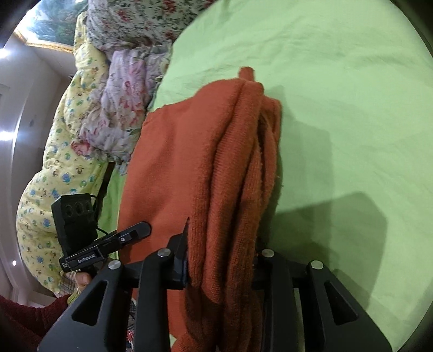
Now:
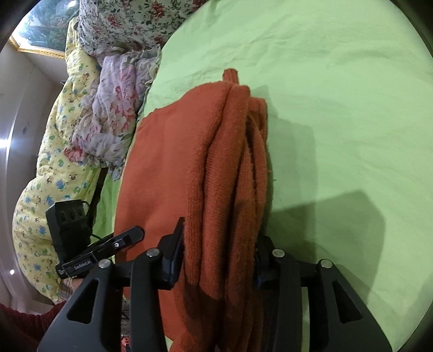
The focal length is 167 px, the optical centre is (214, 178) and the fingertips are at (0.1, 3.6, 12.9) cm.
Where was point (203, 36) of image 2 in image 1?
[216, 33]
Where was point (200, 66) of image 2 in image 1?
[213, 63]
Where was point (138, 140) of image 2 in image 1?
[144, 135]
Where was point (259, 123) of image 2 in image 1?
[272, 124]
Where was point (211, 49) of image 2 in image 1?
[224, 47]
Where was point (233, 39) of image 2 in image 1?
[246, 37]
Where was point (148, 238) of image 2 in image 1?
[155, 234]
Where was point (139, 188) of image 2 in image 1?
[145, 184]
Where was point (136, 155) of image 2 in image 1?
[142, 150]
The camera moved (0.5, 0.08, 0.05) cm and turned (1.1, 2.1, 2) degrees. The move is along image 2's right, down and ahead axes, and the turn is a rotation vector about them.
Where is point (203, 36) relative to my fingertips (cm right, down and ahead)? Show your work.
Match in image 1: (216, 33)
Lens distortion: too large to triangulate
Depth by eye ≈ 19.0 cm
Right of the camera ≈ -1.7 cm
Down from the camera ≈ -22.0 cm
Offset = (right, down, depth) - fingertips = (-1.7, -22.0, 19.0) - (0.1, 3.6, 12.9) = (-1.8, -25.6, 6.1) cm
Between the fingers? no
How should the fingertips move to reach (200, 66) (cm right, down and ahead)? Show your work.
Match in image 1: (213, 63)
Lens distortion: too large to triangulate
Depth by eye ≈ 19.5 cm
Right of the camera ≈ -1.9 cm
Down from the camera ≈ -15.7 cm
Offset = (right, down, depth) - fingertips = (-1.9, -15.7, 19.5) - (0.1, 3.6, 12.9) = (-2.0, -19.3, 6.6) cm
Between the fingers? no
